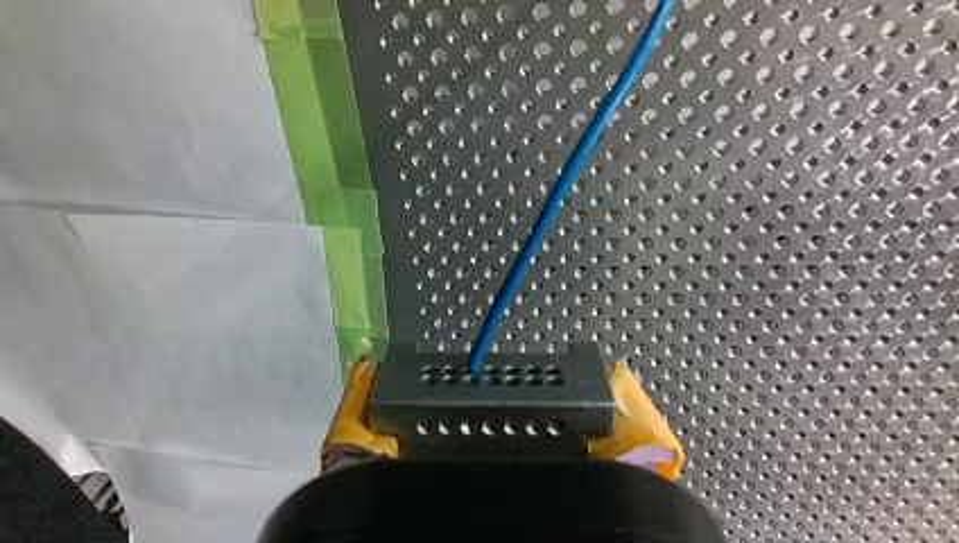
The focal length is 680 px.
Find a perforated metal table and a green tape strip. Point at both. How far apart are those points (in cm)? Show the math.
Perforated metal table: pixel (792, 227), depth ≈ 41.2 cm
Green tape strip: pixel (329, 170), depth ≈ 43.9 cm
Offset in the image plane ≈ 28.9 cm
Depth offset = 43.9 − 41.2 = 2.7 cm
Distance = √(offset in the image plane² + depth offset²) = √(28.9² + 2.7²) = 29.0 cm
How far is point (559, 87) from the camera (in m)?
0.392
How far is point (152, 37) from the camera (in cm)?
41.6
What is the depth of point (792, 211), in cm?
40.9
